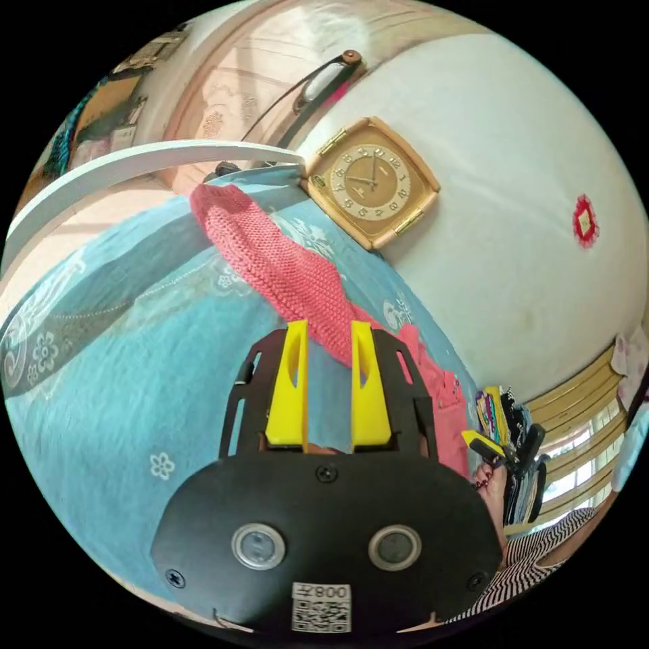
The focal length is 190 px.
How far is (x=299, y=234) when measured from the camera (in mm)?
438

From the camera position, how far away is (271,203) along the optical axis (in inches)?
16.64

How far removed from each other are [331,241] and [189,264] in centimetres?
41.1

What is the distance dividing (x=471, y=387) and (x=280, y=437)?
1.38 metres

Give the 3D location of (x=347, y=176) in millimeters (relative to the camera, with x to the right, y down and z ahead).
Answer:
(69, -552, 555)

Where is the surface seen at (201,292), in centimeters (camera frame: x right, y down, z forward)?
(-17.9, -5.2, 22.8)

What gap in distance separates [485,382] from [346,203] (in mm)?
1524

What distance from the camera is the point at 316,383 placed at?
30.0 cm

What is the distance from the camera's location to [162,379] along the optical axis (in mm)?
157

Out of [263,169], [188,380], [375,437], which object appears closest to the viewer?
[375,437]

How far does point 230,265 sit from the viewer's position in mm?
274

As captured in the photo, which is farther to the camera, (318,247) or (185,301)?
(318,247)

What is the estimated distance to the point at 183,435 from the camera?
0.15 metres

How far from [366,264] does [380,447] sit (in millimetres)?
629

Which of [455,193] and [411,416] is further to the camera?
[455,193]

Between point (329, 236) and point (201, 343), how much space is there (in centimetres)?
47.8

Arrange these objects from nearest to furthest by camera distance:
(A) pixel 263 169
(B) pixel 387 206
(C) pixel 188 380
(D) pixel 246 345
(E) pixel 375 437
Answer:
(E) pixel 375 437, (C) pixel 188 380, (D) pixel 246 345, (A) pixel 263 169, (B) pixel 387 206

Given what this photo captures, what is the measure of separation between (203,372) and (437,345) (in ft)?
2.83

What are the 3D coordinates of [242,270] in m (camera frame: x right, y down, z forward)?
(-0.139, -0.096, 0.279)

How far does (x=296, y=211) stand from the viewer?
0.48 metres

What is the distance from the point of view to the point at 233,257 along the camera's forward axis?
27.4cm

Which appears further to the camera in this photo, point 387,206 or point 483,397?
point 483,397

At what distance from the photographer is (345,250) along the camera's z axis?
0.57 metres
